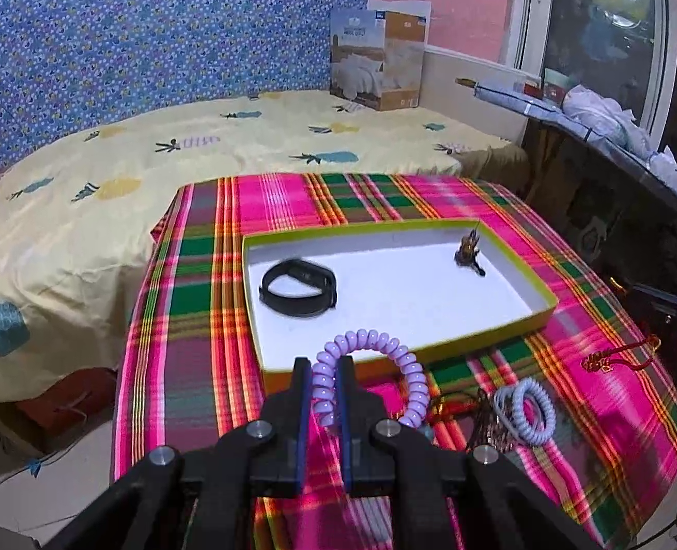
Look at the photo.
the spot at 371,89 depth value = 134 cm
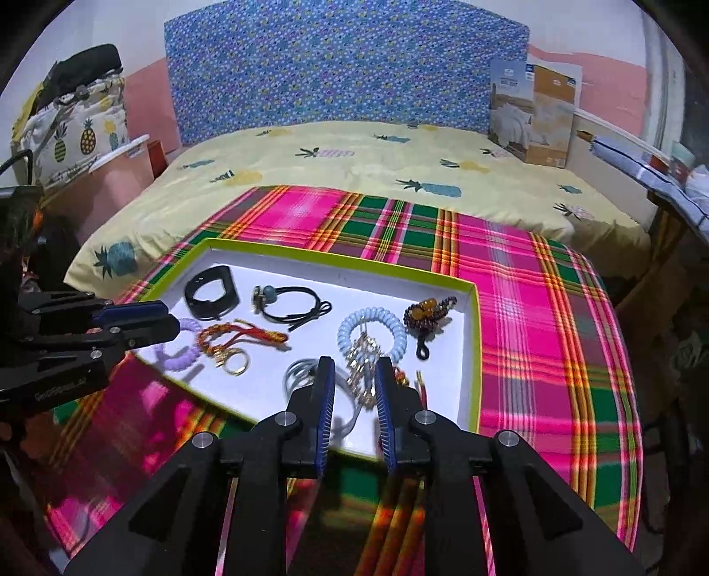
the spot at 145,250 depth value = 48 cm
